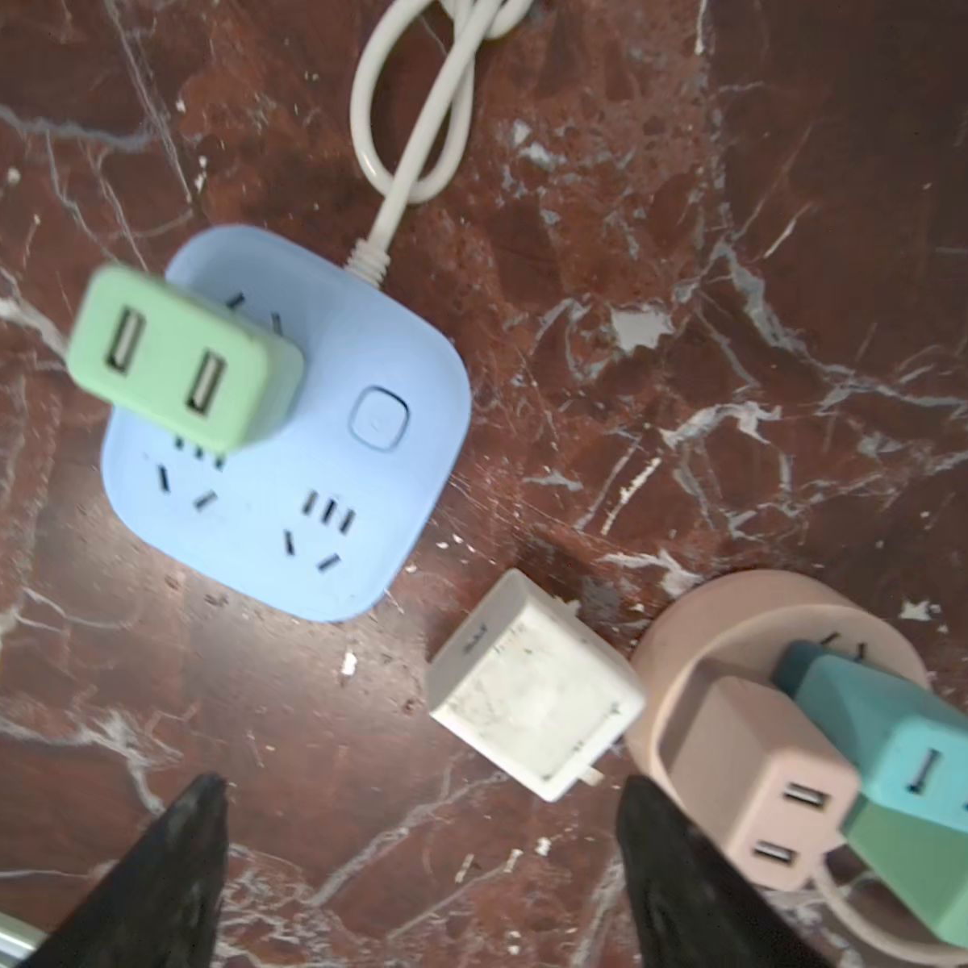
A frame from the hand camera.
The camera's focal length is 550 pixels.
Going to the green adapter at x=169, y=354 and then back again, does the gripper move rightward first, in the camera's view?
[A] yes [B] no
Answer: B
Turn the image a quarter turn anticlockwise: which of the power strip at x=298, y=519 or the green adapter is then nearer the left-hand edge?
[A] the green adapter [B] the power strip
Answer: A
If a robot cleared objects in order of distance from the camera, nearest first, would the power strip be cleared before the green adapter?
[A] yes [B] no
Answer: B
